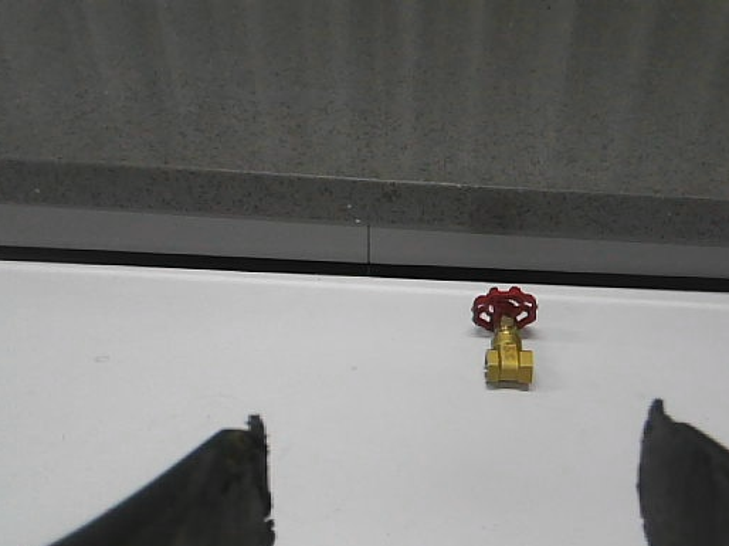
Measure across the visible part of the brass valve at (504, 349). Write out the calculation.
True size ≈ 7.2 cm
Edge pixels: (504, 291), (504, 382)
Size in the image = 382 - 291 = 91 px
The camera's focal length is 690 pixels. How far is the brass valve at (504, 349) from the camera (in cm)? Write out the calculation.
Depth = focal length * true size / size in the image = 690 * 7.2 / 91 = 54.6 cm
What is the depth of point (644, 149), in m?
0.633
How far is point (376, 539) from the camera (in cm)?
40.7
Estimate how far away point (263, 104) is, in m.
0.660
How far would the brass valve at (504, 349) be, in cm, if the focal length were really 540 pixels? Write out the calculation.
Depth = focal length * true size / size in the image = 540 * 7.2 / 91 = 42.7 cm
